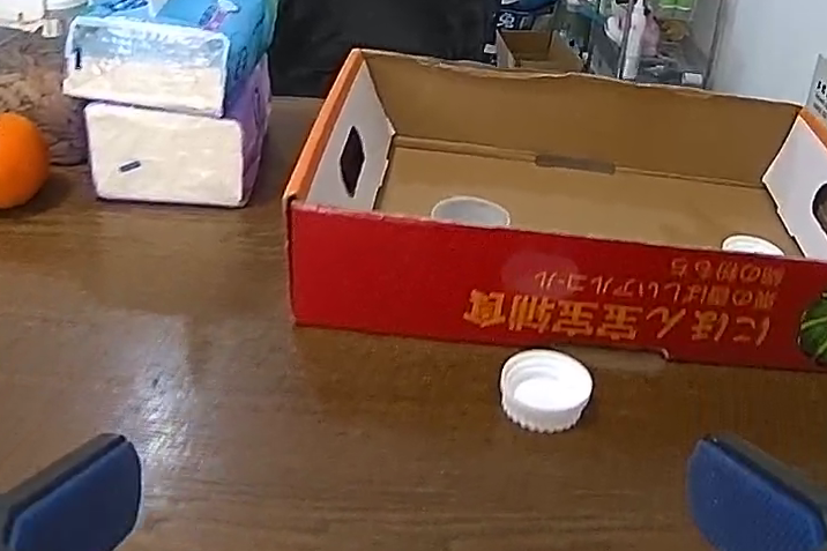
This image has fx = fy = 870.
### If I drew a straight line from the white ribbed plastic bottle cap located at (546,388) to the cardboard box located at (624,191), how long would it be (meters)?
0.243

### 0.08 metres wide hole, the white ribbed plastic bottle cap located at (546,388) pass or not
Yes.

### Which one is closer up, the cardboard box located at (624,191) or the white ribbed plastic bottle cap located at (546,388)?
white ribbed plastic bottle cap

